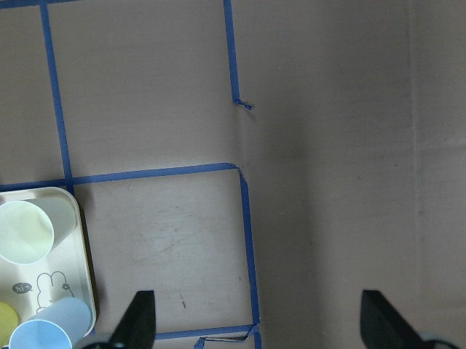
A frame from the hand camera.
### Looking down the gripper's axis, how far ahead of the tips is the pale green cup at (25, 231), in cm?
To be level with the pale green cup at (25, 231), the gripper must still advance 29.5 centimeters.

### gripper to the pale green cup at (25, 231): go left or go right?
With the gripper as reference, the pale green cup at (25, 231) sits to the left.

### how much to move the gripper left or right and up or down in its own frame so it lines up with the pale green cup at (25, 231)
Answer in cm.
The in-plane displacement from the gripper axis to the pale green cup at (25, 231) amounts to 30.1 centimeters to the left and 5.3 centimeters down.

